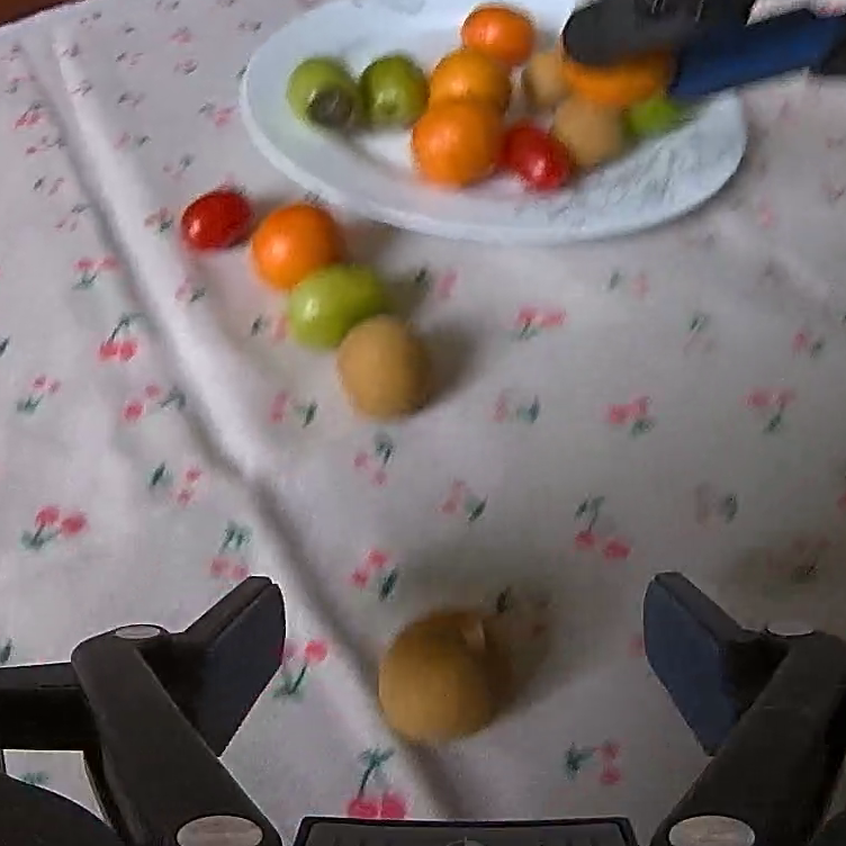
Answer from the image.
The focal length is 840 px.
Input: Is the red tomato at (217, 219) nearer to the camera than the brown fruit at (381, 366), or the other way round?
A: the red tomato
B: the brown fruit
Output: B: the brown fruit
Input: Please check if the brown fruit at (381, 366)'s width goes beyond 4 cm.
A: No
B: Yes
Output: A: No
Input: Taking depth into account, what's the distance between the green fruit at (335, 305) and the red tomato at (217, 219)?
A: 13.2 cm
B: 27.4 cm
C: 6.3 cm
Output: C: 6.3 cm
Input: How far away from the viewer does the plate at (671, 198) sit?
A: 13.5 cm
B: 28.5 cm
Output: B: 28.5 cm
